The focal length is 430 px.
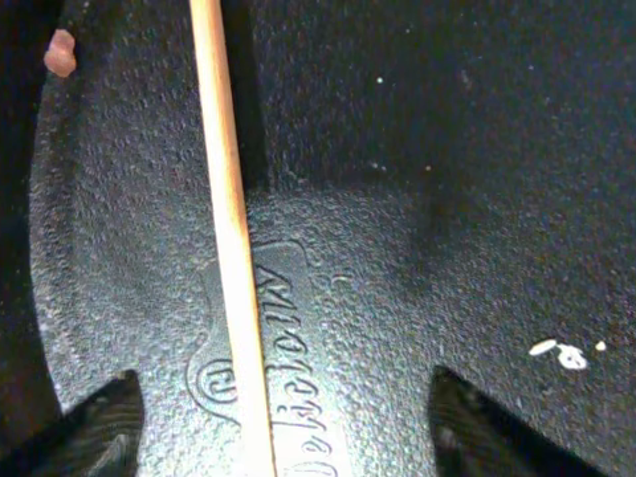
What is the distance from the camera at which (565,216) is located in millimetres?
113

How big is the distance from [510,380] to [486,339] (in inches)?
0.63

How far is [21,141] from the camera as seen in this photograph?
0.307ft

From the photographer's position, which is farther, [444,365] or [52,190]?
[444,365]

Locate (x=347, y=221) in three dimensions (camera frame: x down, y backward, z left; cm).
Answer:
(-0.4, -10.8, -0.7)

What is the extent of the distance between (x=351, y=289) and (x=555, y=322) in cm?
5.8

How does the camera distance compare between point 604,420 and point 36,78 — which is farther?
point 604,420

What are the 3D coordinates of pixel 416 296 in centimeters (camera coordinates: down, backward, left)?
(1.5, -11.6, -2.6)

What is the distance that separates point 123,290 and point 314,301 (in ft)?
0.162

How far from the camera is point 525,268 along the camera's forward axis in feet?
0.382

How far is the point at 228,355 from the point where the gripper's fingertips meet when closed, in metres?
0.026

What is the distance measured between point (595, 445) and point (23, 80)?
7.24 inches

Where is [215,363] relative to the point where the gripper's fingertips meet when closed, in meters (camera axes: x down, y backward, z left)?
(0.000, -0.020, 0.020)

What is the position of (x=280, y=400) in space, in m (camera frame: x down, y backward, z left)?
(0.046, -0.120, 0.011)

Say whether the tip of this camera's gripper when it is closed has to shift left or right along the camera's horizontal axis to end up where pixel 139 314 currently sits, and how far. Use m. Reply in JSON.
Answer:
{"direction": "left", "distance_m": 0.039}

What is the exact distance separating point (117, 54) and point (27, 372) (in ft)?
0.274

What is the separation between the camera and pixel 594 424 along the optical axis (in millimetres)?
133

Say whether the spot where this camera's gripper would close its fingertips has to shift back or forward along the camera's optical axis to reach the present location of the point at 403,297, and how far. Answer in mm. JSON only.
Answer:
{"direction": "forward", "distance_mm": 21}

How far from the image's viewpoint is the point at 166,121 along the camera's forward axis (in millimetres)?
97

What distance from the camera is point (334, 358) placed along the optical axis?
0.118 metres

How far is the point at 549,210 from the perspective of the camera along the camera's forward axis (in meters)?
0.113

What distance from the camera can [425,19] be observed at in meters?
0.097

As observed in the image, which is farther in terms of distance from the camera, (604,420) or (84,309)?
(604,420)

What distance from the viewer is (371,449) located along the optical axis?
128 mm
